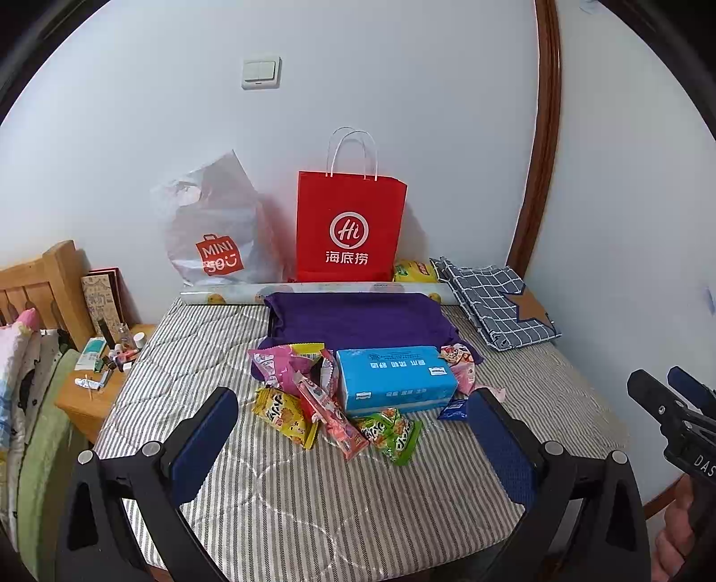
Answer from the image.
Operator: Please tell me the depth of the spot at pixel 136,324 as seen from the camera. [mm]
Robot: approx. 717 millimeters
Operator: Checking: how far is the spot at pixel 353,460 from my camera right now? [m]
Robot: approx. 0.291 meters
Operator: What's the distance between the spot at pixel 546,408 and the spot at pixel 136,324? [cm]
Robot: approx. 113.5 centimeters
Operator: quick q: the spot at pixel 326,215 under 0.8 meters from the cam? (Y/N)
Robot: Y
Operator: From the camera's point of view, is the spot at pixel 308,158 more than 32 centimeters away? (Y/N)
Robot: Y
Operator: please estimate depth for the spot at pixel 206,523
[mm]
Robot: approx. 189 millimeters
